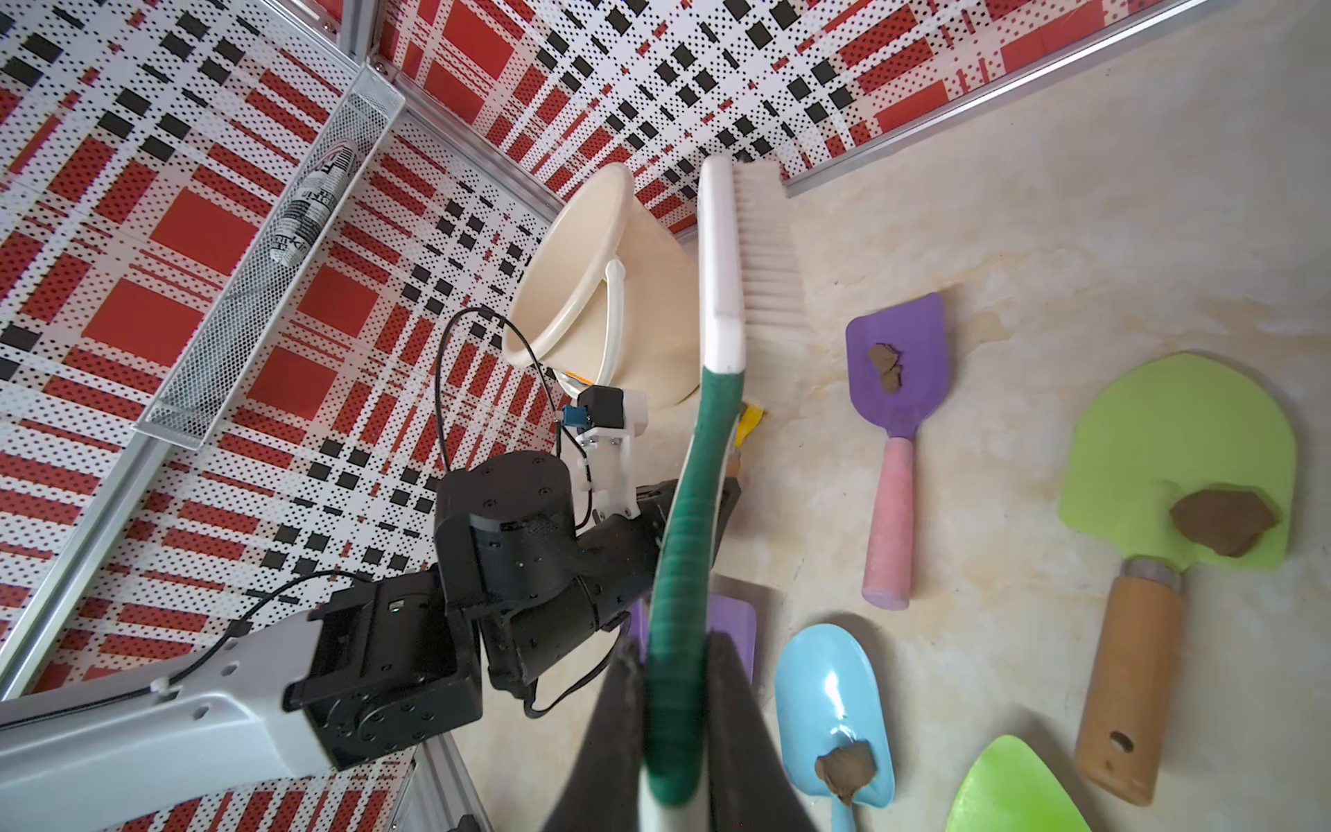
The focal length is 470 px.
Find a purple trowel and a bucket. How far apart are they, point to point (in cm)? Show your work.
Purple trowel: pixel (894, 339), depth ≈ 34.9 cm
Bucket: pixel (603, 310), depth ≈ 41.0 cm
Offset across the image ≈ 22.9 cm
Depth offset = 41.0 - 34.9 = 6.1 cm
Distance = sqrt(offset across the image^2 + depth offset^2) = sqrt(22.9^2 + 6.1^2) = 23.7 cm
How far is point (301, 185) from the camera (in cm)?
53.1
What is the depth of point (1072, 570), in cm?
23.6
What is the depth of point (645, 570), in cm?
31.5
